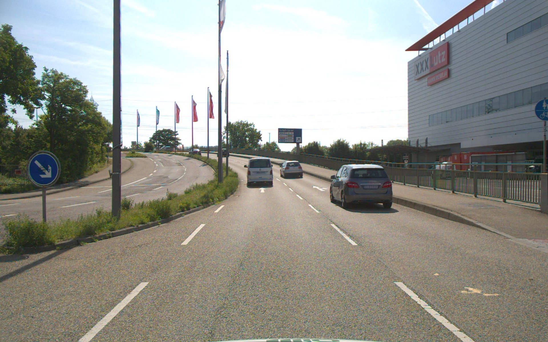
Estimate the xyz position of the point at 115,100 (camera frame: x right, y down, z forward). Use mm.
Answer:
(-4082, -1621, 11565)

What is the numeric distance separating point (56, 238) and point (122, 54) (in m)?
4.96

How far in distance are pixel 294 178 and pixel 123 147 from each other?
81.3 feet

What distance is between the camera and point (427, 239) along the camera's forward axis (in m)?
9.30

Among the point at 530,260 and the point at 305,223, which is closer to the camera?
the point at 530,260

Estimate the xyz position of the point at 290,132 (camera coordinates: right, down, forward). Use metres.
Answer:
(1.70, -4.81, 65.99)

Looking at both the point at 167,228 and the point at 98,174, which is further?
the point at 98,174

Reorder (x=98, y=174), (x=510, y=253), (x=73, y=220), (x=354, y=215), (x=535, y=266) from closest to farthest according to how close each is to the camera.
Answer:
(x=535, y=266) → (x=510, y=253) → (x=73, y=220) → (x=354, y=215) → (x=98, y=174)

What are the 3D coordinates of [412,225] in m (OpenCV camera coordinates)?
(3.23, 1.31, 11.14)

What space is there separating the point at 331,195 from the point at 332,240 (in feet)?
36.7

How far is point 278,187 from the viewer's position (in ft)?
90.1

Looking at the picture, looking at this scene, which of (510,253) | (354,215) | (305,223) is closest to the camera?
(510,253)

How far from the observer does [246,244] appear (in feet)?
28.3

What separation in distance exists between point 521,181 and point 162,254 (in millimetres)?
11708

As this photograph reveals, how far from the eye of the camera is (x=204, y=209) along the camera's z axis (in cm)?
1452

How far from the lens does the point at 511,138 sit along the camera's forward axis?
6556 centimetres

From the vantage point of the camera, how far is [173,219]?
39.2 feet

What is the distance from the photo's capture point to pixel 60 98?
41.7 metres

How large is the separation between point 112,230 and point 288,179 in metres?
24.9

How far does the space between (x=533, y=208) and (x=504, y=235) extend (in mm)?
4145

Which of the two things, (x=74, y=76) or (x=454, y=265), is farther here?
(x=74, y=76)

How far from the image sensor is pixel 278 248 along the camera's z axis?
27.0ft

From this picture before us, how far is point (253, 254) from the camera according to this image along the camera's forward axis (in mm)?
7721
